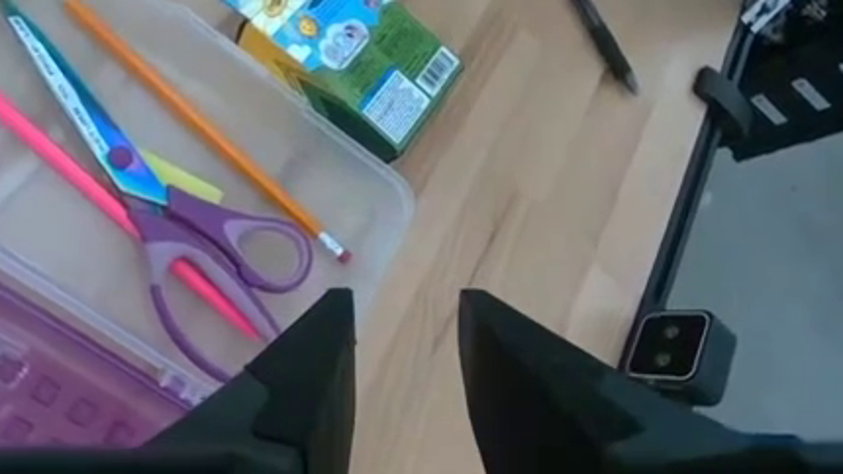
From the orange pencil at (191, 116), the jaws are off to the right as seen in the photo.
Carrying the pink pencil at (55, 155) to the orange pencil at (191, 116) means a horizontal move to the right in the frame.
